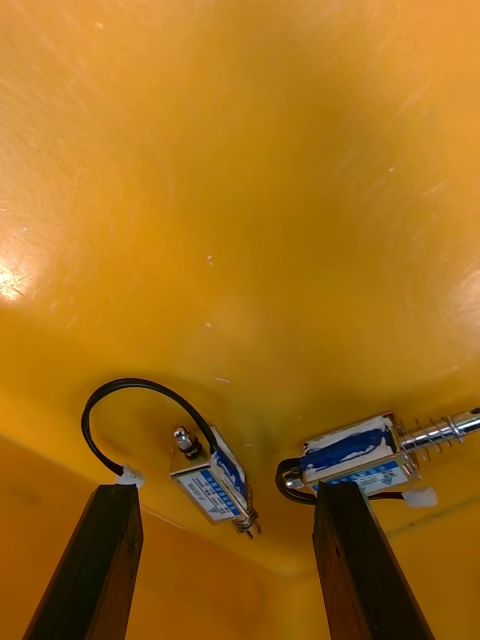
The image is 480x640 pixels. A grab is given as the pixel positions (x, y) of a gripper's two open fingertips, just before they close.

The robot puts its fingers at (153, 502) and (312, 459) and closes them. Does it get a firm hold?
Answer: No

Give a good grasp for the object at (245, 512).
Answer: [[170, 484], [274, 460]]

